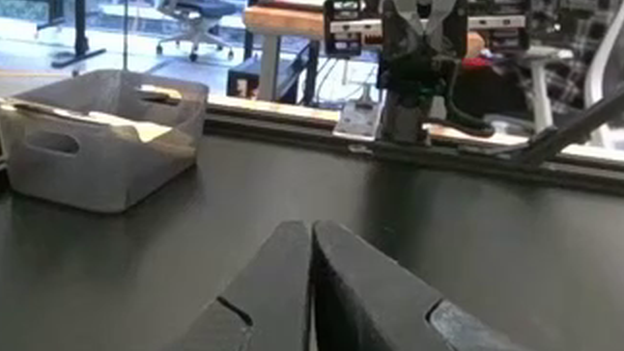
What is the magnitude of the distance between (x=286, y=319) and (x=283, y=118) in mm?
761

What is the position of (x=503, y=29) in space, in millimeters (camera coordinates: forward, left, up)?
(579, -171, 133)

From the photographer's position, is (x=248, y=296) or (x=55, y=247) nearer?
(x=248, y=296)

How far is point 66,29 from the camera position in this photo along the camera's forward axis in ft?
14.880

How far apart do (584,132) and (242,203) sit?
0.394 metres

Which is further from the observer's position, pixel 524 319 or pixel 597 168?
pixel 597 168

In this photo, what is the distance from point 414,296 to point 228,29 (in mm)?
4195

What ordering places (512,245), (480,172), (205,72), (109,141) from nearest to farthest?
(109,141), (512,245), (480,172), (205,72)

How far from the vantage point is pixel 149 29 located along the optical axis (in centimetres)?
420.1

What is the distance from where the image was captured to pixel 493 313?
0.461 m

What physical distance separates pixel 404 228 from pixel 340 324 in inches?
19.61

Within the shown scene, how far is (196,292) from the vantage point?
43.8 cm

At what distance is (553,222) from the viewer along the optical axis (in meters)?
0.623

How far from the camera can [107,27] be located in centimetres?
436.8

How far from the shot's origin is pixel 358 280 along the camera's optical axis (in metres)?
0.082

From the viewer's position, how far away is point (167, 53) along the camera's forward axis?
4.179 meters

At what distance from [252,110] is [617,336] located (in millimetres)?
515

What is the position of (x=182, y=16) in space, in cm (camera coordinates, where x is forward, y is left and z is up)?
(405.9, 86.8, 106.1)

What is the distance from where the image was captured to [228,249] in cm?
50.0

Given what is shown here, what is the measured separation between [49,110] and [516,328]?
0.401m

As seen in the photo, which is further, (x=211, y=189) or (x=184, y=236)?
(x=211, y=189)

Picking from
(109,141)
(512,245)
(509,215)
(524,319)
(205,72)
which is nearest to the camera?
(524,319)

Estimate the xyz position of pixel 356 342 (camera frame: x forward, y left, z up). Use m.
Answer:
(0.079, -0.005, -0.020)
